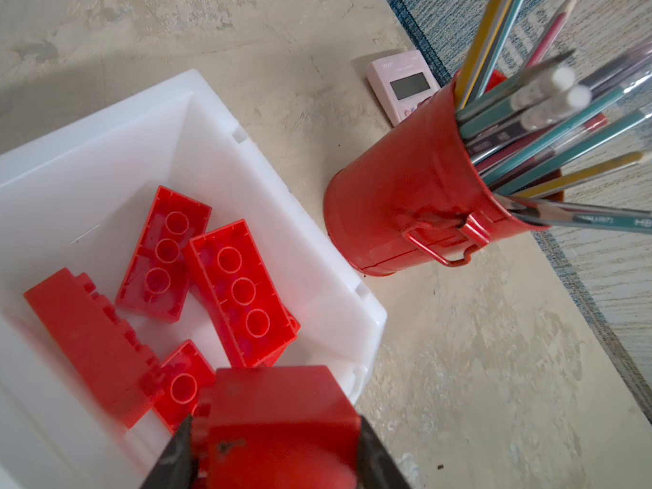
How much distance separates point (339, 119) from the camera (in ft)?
0.981

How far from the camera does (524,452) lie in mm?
313

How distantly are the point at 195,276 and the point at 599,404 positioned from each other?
45.4 centimetres

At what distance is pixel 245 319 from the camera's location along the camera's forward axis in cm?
15.1

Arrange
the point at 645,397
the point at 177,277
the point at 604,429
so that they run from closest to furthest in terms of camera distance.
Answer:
the point at 177,277 → the point at 604,429 → the point at 645,397

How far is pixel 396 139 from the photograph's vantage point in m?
0.208

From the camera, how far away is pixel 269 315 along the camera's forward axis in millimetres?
160

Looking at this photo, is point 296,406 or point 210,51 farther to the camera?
point 210,51

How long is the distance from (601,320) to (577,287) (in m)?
0.051

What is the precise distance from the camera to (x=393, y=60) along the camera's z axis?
0.338 meters

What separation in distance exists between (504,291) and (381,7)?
32.4 cm

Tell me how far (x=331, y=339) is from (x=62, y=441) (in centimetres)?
13.2

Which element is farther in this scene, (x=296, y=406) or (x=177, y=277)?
(x=177, y=277)

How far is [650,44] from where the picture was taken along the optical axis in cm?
19.6

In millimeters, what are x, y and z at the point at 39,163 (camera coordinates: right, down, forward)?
(-96, -25, 93)

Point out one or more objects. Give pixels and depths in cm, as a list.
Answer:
- red lego [278,455]: 7.6 cm

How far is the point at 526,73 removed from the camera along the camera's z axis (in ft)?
0.420

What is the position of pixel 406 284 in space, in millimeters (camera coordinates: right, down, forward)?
(64, 31, 288)
